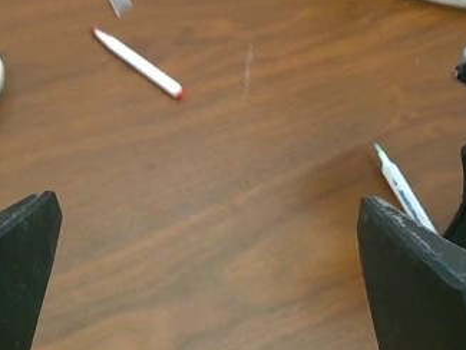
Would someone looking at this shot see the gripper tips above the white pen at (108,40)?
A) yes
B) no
B)
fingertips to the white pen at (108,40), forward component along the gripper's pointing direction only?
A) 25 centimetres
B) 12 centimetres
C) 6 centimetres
A)
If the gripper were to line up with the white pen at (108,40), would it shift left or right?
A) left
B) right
A)
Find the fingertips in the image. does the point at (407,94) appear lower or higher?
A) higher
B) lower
A)
